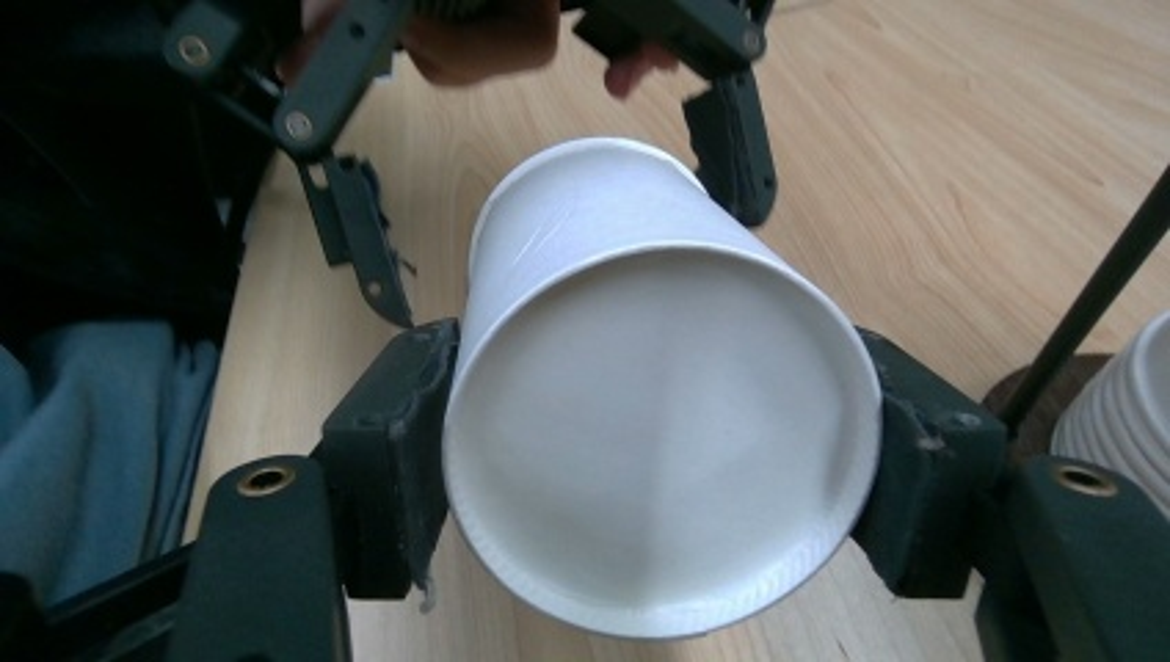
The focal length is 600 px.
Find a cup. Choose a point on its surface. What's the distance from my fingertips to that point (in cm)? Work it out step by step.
Where the fingertips would meet: at (630, 365), depth ~ 11.2 cm
Cup: at (663, 423), depth ~ 7.6 cm
Ahead = object depth - fingertip depth = 7.6 - 11.2 = -3.6 cm
Right of the fingertips ~ 0.1 cm
Down from the fingertips ~ 0.5 cm
Straight-line distance = sqrt(ahead**2 + right**2 + down**2) = sqrt((-3.6)**2 + 0.1**2 + 0.5**2) = 3.6 cm
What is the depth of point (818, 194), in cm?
29.2
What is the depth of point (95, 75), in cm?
26.5
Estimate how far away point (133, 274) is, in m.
0.313
